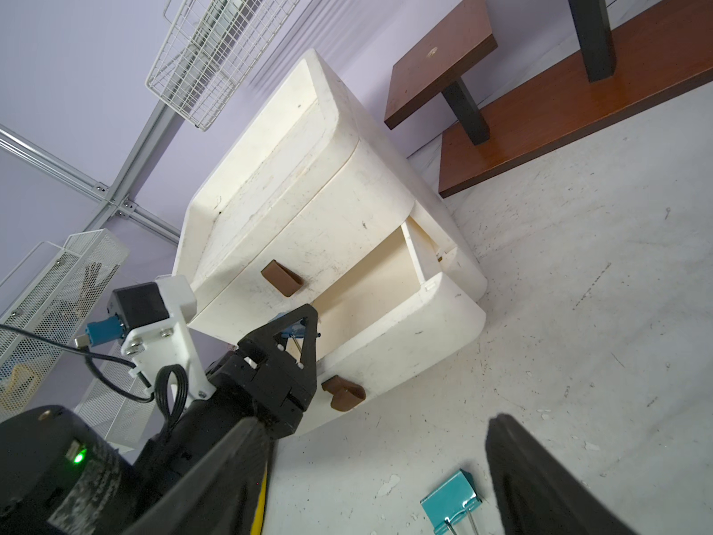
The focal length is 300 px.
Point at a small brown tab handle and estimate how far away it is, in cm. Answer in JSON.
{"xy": [346, 391], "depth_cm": 27.0}
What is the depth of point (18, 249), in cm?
59.7
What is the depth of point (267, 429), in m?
0.23
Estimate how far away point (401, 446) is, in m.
0.34
